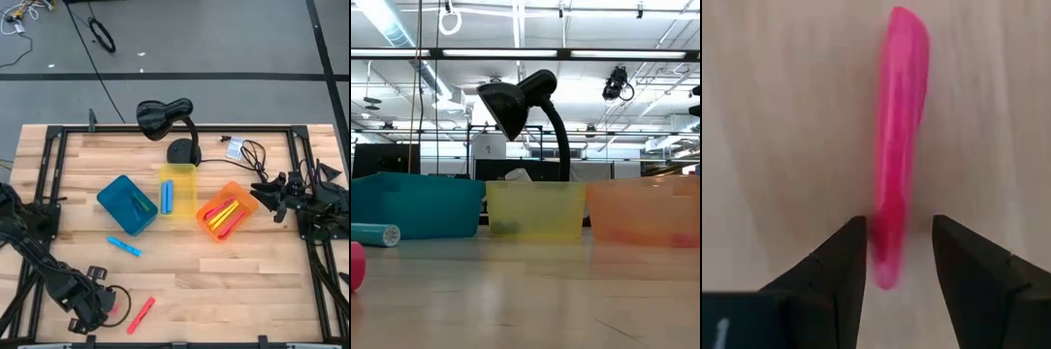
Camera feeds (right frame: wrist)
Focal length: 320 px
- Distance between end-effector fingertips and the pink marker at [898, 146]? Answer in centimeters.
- roughly 3.1 cm
